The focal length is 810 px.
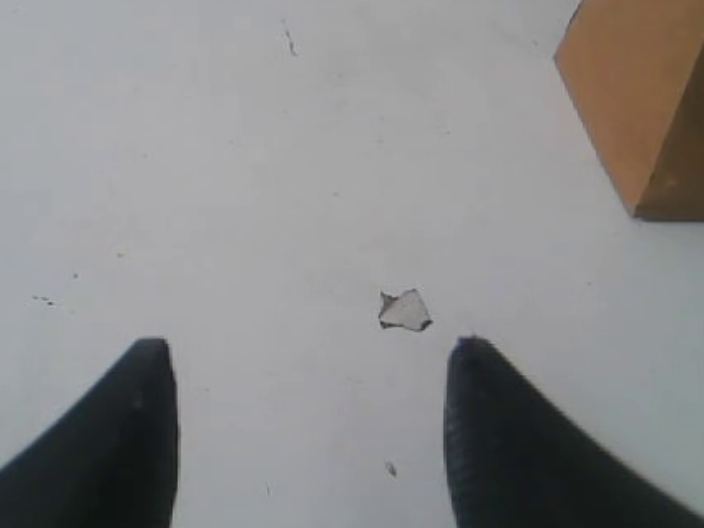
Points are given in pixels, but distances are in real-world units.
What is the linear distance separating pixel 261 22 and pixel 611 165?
0.767 ft

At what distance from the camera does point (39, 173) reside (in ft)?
1.279

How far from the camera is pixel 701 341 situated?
13.77 inches

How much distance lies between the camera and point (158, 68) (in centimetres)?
46.4

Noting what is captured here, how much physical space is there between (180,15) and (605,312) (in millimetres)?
319

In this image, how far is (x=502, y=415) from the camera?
0.325 ft

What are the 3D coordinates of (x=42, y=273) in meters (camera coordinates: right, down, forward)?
(-0.132, 0.004, 0.344)

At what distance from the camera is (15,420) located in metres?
0.290

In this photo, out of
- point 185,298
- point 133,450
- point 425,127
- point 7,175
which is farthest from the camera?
point 425,127

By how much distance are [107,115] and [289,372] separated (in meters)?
0.196

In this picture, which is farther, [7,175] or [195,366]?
[7,175]

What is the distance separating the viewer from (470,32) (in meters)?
0.519

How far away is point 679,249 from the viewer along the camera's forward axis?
1.277 ft

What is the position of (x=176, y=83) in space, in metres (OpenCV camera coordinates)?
(-0.100, -0.102, 0.454)

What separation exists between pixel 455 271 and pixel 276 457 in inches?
4.78

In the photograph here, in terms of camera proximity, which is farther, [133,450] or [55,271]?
[55,271]

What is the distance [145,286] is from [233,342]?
49 mm

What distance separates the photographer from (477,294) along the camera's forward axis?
35.5cm

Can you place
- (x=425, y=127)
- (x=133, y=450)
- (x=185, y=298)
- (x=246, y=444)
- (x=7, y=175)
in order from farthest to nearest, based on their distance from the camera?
(x=425, y=127) > (x=7, y=175) > (x=185, y=298) > (x=246, y=444) > (x=133, y=450)

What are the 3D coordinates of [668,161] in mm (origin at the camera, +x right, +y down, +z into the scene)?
(143, -47, 380)

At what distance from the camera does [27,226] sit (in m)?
0.363

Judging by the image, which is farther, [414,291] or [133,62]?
[133,62]

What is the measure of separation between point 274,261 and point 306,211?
0.037m
